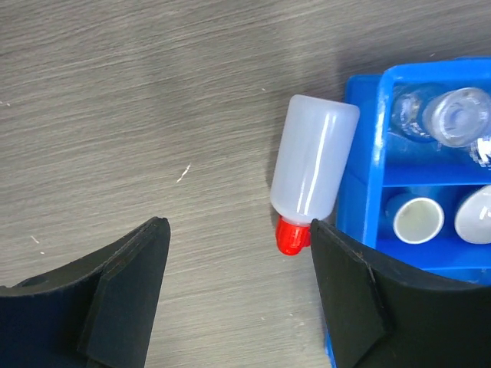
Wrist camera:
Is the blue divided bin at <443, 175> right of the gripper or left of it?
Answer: right
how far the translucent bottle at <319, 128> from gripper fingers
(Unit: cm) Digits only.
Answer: 12.5
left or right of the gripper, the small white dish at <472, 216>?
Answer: right
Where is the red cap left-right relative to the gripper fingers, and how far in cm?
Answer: 4.7 to the right
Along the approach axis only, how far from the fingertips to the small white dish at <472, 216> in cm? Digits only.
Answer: 8.1
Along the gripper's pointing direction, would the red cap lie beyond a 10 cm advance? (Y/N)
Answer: N
